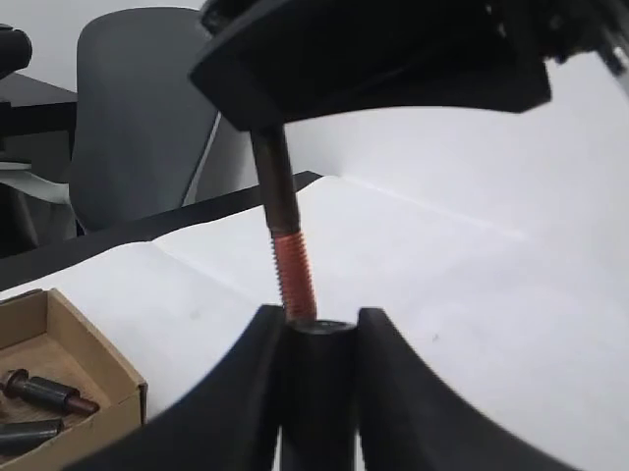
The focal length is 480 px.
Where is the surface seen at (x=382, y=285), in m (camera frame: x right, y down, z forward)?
(0.074, 0.078, 0.534)

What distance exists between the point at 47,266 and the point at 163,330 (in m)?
0.18

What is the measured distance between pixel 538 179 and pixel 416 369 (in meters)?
0.66

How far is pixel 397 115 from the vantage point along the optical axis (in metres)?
0.78

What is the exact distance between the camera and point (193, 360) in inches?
15.65

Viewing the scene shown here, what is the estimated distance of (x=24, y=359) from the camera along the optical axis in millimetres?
382

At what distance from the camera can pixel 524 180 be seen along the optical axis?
2.249 ft

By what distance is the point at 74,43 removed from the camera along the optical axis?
132.3 centimetres

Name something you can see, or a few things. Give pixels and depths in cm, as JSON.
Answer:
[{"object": "bolt", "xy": [284, 226], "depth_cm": 12.5}]

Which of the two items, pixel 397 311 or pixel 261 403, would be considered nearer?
pixel 261 403

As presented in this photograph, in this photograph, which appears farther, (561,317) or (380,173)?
(380,173)

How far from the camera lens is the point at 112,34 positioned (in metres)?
1.04

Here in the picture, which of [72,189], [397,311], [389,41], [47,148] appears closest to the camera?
[389,41]

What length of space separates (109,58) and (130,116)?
0.486 feet

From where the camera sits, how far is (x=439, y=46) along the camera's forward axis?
10.1cm

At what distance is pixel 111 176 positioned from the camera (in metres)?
1.06

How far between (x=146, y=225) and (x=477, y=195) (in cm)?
47.5

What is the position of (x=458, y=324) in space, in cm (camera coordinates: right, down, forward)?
(14.0, 10.8, 47.6)
